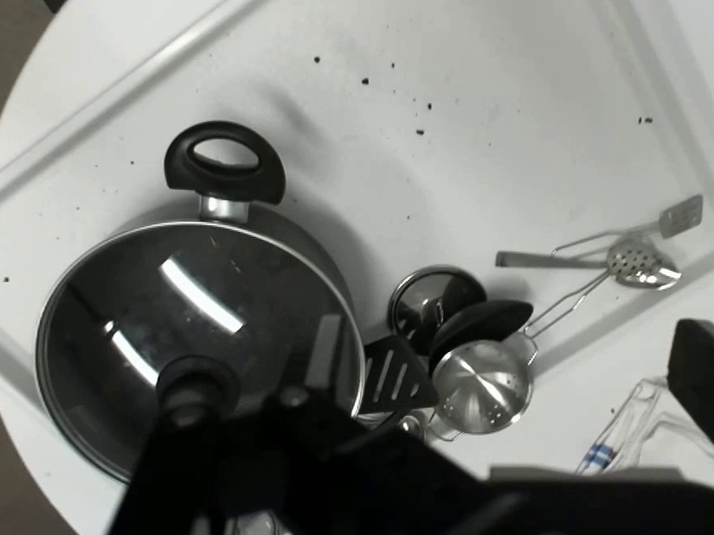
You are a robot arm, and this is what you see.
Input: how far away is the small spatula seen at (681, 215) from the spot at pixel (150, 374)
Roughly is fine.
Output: About 0.50 m.
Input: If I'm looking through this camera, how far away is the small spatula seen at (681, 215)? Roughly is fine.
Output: About 0.53 m.
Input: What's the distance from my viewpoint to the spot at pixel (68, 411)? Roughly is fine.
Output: About 0.49 m.
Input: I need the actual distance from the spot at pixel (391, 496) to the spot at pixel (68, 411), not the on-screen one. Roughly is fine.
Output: About 0.47 m.
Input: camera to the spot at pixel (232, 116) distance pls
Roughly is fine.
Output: About 0.51 m.
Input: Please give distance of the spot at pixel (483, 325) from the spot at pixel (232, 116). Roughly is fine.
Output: About 0.28 m.
